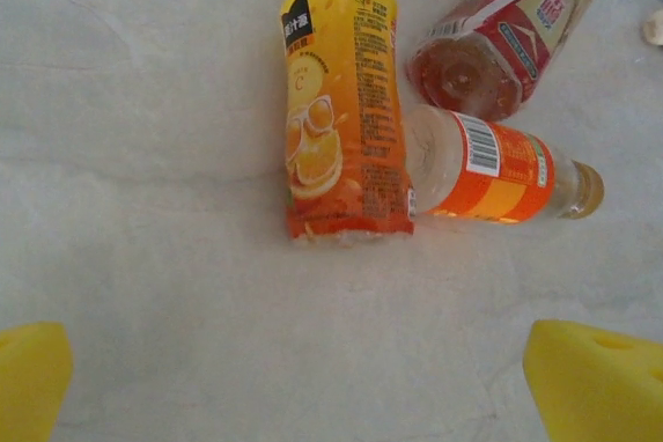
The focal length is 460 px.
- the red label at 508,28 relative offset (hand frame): right: 11.9 cm, up: 3.5 cm, forward: 19.1 cm
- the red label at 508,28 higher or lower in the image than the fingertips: higher
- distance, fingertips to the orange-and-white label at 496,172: 17.9 cm
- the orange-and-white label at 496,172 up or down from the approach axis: down
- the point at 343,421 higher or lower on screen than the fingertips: lower
